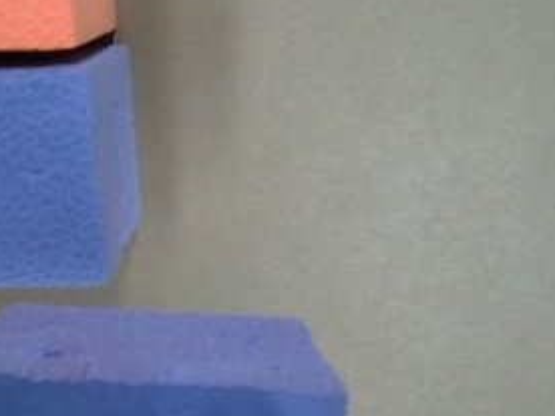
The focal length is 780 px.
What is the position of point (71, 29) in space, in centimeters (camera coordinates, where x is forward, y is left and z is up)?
(18.9, 5.0, 4.3)

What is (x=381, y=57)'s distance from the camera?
25.4 cm

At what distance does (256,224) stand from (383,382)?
7.8 centimetres

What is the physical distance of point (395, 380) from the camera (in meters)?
0.288

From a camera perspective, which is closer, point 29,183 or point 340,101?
point 29,183

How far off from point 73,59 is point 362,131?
0.100 meters

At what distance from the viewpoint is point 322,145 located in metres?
0.261

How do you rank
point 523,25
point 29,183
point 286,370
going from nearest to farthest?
point 286,370, point 29,183, point 523,25

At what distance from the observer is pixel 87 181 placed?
20.0cm

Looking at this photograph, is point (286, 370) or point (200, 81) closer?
point (286, 370)

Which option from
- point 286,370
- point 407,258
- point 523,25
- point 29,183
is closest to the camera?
point 286,370

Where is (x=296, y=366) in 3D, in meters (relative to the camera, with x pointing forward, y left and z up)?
(0.117, -0.003, -0.024)

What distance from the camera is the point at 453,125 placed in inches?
10.27

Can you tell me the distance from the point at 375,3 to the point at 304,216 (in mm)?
70

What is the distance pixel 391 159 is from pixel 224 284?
7.0 cm

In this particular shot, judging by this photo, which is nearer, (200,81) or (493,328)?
(200,81)

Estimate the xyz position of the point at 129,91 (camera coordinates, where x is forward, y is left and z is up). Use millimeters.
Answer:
(247, 47, 36)

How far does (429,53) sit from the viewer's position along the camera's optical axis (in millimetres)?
254

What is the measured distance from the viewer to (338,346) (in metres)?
0.283

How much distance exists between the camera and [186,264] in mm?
272

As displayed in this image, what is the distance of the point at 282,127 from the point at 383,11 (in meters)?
0.046

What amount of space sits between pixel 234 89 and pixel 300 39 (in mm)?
25

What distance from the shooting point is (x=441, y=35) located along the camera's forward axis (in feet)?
0.828
